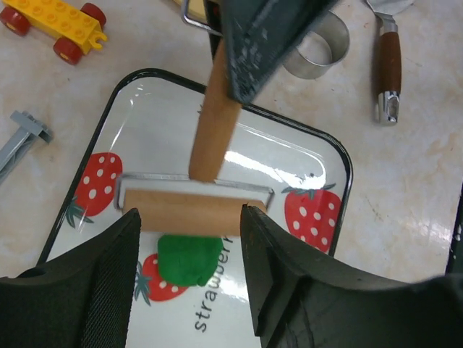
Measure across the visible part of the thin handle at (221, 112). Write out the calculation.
True span: about 2.2 cm
Edges: (202, 108), (237, 117)
Apparent span = sqrt((237 - 202)^2 + (117 - 108)^2) = 36 px
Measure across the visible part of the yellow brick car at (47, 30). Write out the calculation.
True span: about 10.4 cm
Edges: (7, 27), (106, 36)
Apparent span = sqrt((106 - 7)^2 + (36 - 27)^2) = 99 px
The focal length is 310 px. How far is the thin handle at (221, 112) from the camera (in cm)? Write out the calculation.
Distance from the camera = focal length * true span / apparent span = 310 * 2.2 / 36 = 18.9 cm
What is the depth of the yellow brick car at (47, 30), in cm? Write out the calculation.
Distance from the camera = focal length * true span / apparent span = 310 * 10.4 / 99 = 32.6 cm
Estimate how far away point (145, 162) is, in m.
0.325
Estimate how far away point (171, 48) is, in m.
0.352
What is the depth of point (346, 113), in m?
0.361
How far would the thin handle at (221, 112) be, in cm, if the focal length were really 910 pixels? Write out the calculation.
Distance from the camera = focal length * true span / apparent span = 910 * 2.2 / 36 = 55.6 cm
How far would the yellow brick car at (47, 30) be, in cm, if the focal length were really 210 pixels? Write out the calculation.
Distance from the camera = focal length * true span / apparent span = 210 * 10.4 / 99 = 22.1 cm
